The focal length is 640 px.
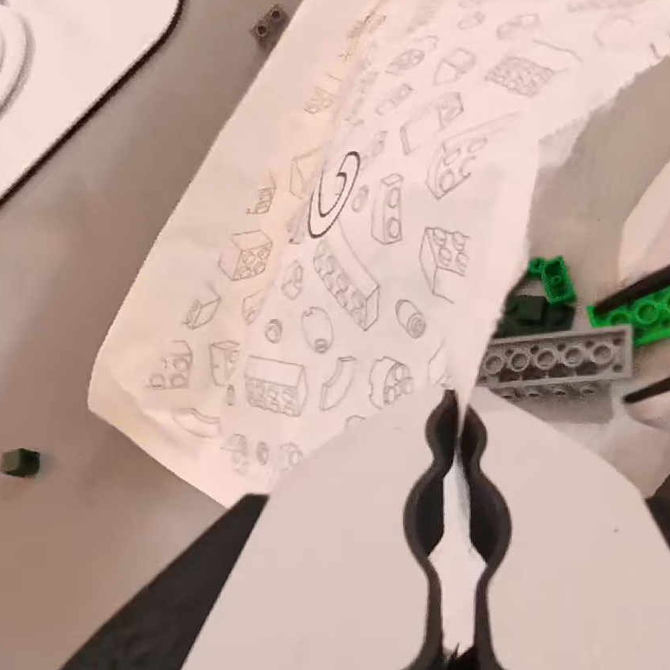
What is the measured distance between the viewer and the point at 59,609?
0.24 metres

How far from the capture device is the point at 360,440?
0.11 meters

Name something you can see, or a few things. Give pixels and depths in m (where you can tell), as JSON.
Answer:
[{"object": "white paper bag", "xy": [353, 187], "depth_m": 0.182}, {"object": "grey studded plate", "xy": [553, 361], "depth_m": 0.179}, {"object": "green plate", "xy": [661, 308]}]

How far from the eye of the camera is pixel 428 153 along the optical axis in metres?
0.16

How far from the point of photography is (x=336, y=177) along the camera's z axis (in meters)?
0.19

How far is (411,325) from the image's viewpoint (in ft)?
0.51

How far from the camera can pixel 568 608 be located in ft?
0.23

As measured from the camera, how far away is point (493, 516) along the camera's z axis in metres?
0.09

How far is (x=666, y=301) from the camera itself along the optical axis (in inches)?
6.42
